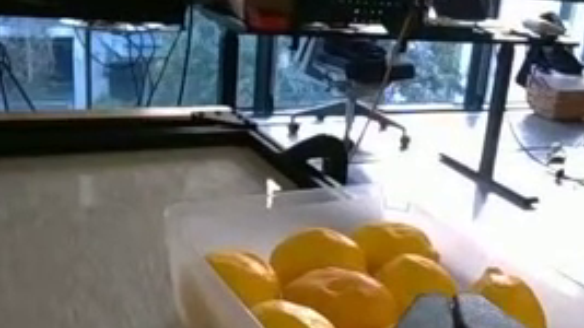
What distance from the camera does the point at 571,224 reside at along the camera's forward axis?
3107 mm

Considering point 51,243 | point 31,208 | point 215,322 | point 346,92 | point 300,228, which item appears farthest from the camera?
point 346,92

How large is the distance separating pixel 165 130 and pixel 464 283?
45.7cm

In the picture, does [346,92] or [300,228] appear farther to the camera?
[346,92]

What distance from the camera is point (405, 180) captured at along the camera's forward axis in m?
3.569

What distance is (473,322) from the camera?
0.292ft

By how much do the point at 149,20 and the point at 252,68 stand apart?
2858mm

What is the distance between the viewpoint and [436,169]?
375.7 centimetres

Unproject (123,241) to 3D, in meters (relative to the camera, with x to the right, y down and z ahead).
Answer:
(-0.126, 0.060, 0.560)

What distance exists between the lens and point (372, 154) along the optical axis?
3.909 metres

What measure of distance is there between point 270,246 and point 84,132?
1.228 ft

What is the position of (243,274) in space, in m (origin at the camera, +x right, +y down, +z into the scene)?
(-0.026, 0.064, 0.414)

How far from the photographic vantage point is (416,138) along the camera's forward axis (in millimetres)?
4178

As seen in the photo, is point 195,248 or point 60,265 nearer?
point 195,248

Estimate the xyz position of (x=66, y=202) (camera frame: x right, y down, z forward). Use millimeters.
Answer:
(-189, 34, 634)

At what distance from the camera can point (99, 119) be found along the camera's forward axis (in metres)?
0.835

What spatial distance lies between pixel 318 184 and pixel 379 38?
2067 millimetres

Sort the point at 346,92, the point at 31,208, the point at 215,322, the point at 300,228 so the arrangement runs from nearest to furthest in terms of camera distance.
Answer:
1. the point at 215,322
2. the point at 300,228
3. the point at 31,208
4. the point at 346,92

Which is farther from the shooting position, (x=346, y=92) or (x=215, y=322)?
(x=346, y=92)

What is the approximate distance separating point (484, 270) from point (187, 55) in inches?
134.78

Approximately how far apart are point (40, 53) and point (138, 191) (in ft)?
10.779

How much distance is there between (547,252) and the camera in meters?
2.793

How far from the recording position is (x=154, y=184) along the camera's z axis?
0.692 metres
